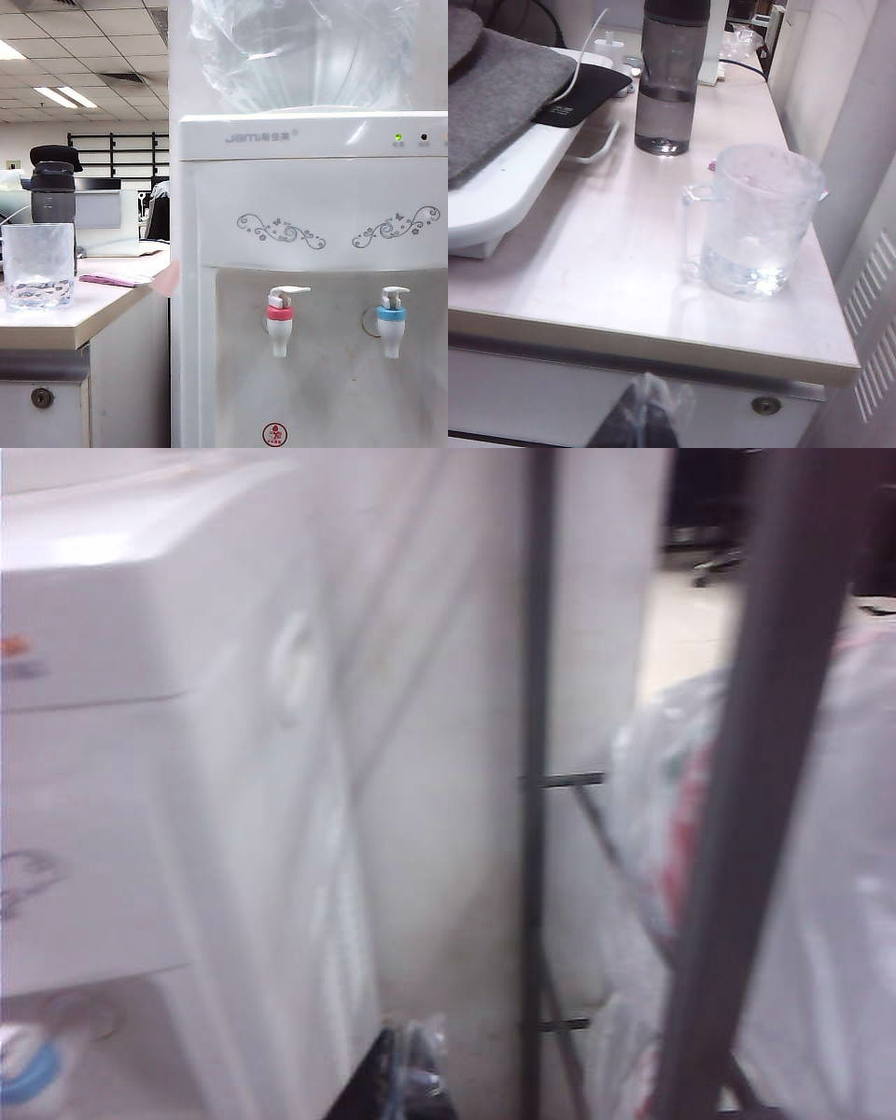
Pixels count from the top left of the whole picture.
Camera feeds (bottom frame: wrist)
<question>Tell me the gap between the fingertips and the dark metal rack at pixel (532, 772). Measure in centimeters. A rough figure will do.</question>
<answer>The straight-line distance between the gripper tips and the dark metal rack at pixel (532, 772) is 45 cm.</answer>
